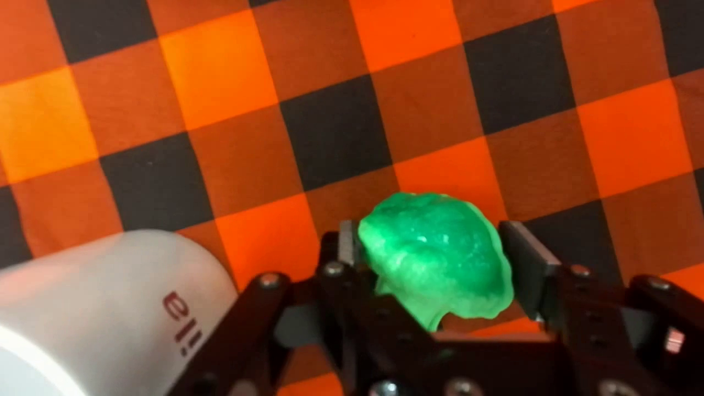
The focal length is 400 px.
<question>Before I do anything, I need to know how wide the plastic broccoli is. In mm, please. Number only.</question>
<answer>43</answer>
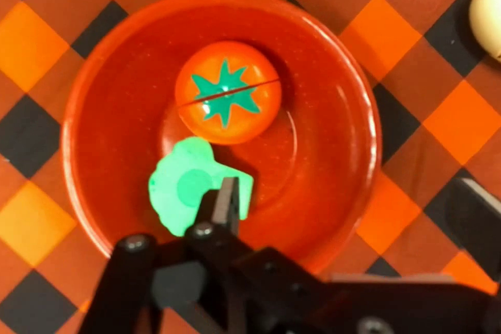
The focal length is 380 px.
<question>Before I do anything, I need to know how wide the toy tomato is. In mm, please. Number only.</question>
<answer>57</answer>
